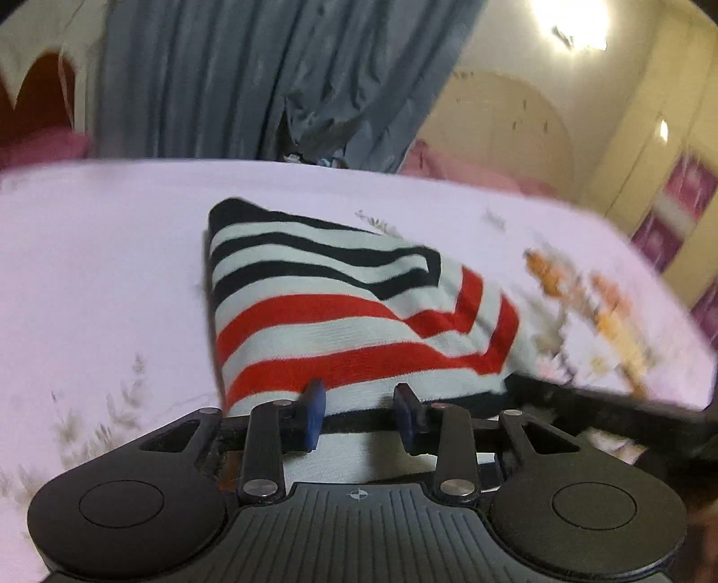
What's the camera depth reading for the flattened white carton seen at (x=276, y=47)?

flattened white carton not found

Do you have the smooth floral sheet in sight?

yes

